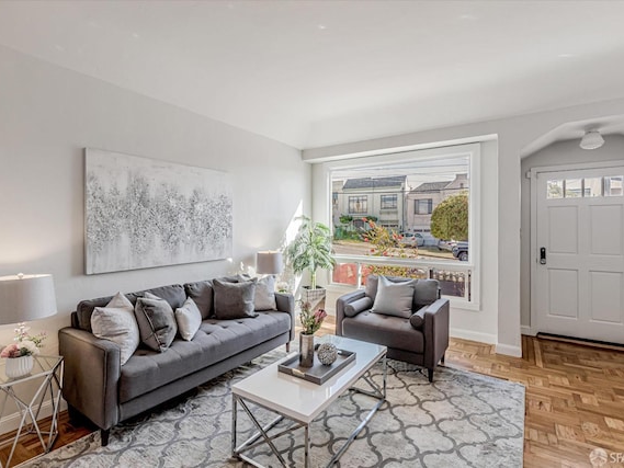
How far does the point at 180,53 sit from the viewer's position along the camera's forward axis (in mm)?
2945

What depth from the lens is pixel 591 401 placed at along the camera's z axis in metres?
2.77

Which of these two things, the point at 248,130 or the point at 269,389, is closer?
the point at 269,389

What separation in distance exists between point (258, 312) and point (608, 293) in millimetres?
4047

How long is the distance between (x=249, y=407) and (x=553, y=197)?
424cm

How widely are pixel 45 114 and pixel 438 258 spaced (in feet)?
14.5

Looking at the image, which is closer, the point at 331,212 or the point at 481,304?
the point at 481,304

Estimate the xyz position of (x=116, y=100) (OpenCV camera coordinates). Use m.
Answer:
(-1.72, -1.18, 3.02)

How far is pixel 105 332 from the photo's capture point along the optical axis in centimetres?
240

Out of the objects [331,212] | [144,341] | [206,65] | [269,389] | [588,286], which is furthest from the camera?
[331,212]

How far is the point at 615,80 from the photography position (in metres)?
3.07

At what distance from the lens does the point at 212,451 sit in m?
2.19

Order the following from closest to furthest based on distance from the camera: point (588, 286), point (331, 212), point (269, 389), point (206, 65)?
point (269, 389) → point (206, 65) → point (588, 286) → point (331, 212)

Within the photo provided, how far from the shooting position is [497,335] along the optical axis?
153 inches

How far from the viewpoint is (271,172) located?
188 inches

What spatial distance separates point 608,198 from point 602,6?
2.52 meters

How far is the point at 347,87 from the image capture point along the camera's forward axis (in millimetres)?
3642

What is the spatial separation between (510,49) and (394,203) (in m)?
2.48

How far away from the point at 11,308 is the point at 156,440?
1227mm

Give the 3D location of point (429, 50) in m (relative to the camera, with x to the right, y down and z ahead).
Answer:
(0.98, -1.53, 2.85)

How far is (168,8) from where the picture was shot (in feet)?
7.68

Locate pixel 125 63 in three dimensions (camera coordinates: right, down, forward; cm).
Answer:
(-157, -144, 288)

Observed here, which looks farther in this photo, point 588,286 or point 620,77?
point 588,286
